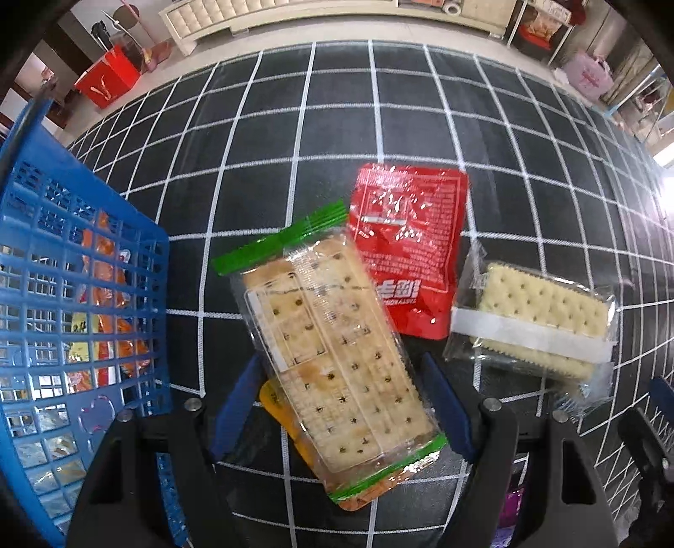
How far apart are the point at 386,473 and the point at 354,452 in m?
0.025

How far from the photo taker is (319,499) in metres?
0.106

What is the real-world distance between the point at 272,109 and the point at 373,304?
145 mm

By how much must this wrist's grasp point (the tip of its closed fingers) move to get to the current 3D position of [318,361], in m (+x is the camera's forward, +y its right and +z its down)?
(-0.030, -0.009, -0.003)

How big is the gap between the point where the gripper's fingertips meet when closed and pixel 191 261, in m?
0.098

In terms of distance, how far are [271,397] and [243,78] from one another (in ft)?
0.761

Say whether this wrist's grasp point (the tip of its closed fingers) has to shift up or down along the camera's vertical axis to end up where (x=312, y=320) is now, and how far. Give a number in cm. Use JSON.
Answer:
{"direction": "up", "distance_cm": 1.9}

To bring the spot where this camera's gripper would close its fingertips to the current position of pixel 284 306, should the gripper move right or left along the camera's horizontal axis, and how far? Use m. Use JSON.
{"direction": "left", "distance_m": 0.023}

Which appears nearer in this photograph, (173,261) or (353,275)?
(353,275)

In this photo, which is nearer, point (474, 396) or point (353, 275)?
point (474, 396)

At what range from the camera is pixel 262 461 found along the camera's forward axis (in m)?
0.112

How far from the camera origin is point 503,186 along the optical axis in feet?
0.413

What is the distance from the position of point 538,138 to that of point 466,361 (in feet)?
0.564

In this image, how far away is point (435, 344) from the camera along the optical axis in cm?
11.6

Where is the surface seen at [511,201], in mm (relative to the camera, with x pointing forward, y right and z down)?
(124, 101, -48)

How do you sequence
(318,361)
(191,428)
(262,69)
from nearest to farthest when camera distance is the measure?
(191,428), (318,361), (262,69)

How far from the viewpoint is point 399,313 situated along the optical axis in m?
0.114

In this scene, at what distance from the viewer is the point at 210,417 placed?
0.067 metres

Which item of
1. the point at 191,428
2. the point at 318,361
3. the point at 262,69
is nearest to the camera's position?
the point at 191,428

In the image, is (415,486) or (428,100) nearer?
(415,486)

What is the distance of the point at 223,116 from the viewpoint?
5.80 inches

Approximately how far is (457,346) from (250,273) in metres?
0.103

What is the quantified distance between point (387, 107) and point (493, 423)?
0.577 ft

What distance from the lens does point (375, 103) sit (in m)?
0.140

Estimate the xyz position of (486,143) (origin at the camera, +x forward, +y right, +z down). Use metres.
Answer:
(0.131, 0.095, -0.090)

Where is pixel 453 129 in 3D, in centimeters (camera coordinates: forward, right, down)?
(13.4, 7.2, -9.8)

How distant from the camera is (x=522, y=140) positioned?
130mm
